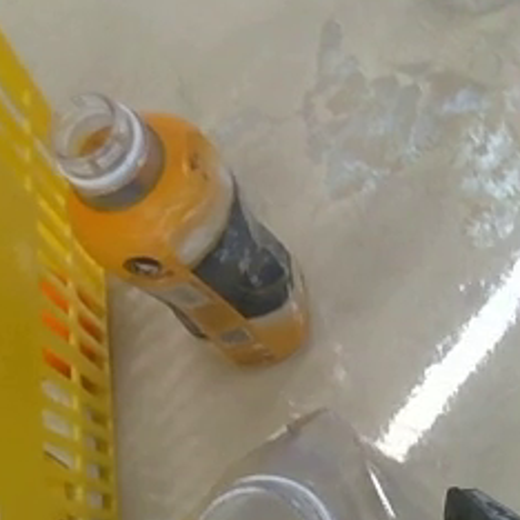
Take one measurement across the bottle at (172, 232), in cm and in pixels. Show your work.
Actual size ~ 5.6 cm
Endpoints: (114, 274), (237, 187)
Apparent size = sqrt((237 - 114)**2 + (274 - 187)**2) = 151 px
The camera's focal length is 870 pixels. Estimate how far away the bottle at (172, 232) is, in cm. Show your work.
Depth = focal length * actual size / apparent size = 870 * 5.6 / 151 = 32.3 cm
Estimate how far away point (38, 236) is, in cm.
40.0
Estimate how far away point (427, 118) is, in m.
0.48
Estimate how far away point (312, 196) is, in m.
0.49
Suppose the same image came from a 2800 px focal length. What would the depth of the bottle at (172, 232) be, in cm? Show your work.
Depth = focal length * actual size / apparent size = 2800 * 5.6 / 151 = 103.8 cm
